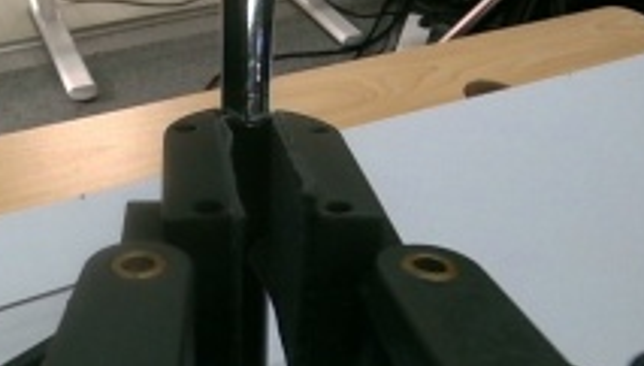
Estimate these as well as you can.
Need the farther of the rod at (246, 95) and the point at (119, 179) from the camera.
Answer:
point at (119, 179)
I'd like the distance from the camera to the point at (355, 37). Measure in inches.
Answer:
75.1
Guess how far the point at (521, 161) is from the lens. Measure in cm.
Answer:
47.0
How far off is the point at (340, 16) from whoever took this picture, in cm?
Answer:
195.3
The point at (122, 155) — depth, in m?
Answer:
0.439
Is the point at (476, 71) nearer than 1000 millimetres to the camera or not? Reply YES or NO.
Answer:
YES.
